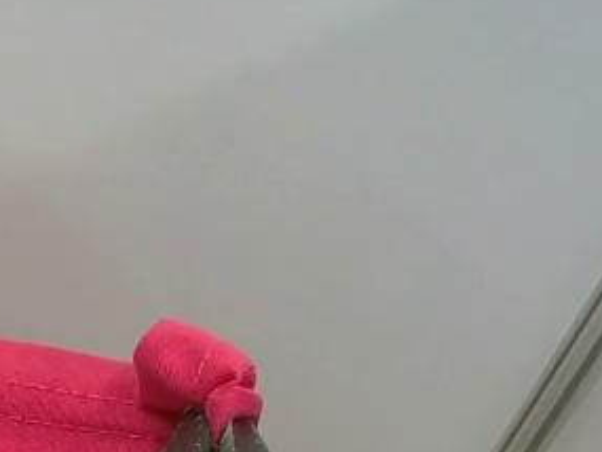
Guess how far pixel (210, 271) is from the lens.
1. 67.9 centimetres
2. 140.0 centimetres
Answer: 1
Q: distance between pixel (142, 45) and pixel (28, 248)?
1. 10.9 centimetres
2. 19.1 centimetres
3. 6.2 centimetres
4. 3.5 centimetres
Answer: 2
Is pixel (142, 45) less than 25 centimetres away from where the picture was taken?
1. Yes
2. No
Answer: 2
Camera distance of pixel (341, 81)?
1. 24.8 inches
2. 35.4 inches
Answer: 1
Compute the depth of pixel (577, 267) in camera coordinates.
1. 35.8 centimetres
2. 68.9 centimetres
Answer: 2
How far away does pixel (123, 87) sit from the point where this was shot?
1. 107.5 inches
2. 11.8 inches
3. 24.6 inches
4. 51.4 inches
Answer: 3
